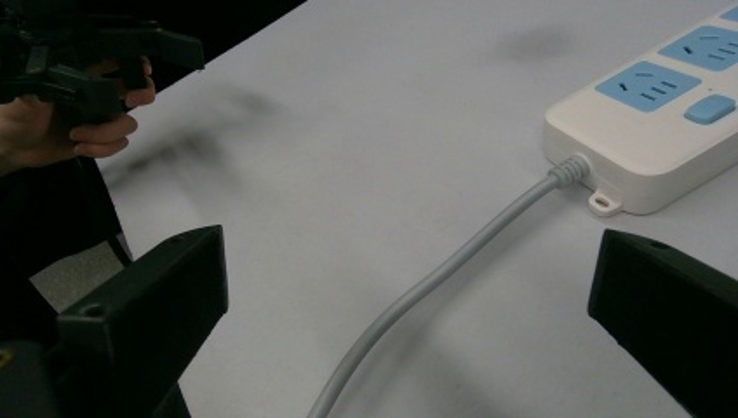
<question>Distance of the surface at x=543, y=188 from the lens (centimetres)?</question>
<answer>Around 18.8 centimetres</answer>
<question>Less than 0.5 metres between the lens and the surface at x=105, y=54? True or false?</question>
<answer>True</answer>
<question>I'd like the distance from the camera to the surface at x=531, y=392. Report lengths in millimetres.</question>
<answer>Around 147 millimetres</answer>
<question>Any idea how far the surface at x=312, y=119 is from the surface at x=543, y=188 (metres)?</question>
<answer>Around 0.217 metres</answer>
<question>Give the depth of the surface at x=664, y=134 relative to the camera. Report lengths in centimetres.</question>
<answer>Around 17.1 centimetres</answer>
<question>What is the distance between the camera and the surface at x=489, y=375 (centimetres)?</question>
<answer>Around 15.6 centimetres</answer>
